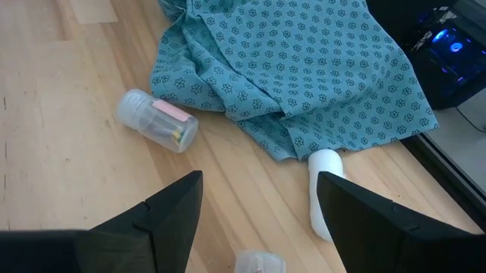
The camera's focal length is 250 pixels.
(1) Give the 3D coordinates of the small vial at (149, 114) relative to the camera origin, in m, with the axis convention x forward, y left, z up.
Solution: (0.195, 0.073, 0.019)
